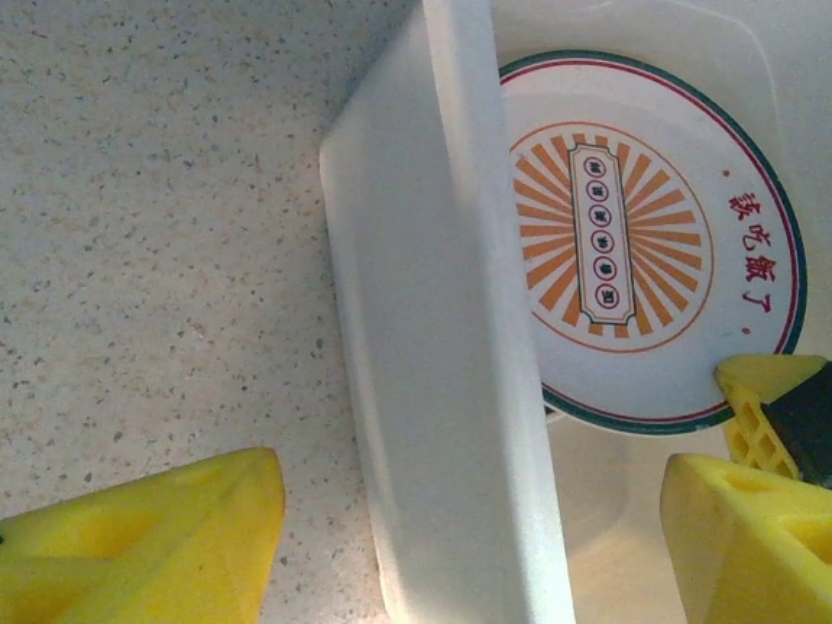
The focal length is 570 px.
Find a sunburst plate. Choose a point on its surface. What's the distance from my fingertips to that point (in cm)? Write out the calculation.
Where the fingertips would meet: at (470, 482), depth ≈ 9.3 cm
Sunburst plate: at (637, 241), depth ≈ 26.0 cm
Ahead = object depth - fingertip depth = 26.0 - 9.3 = 16.7 cm
Right of the fingertips ≈ 7.9 cm
Down from the fingertips ≈ -5.0 cm
Total distance = sqrt(ahead^2 + right^2 + down^2) = sqrt(16.7^2 + 7.9^2 + (-5.0)^2) = 19.1 cm
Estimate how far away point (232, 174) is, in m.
0.27
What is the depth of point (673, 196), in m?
0.27
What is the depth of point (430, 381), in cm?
18.0
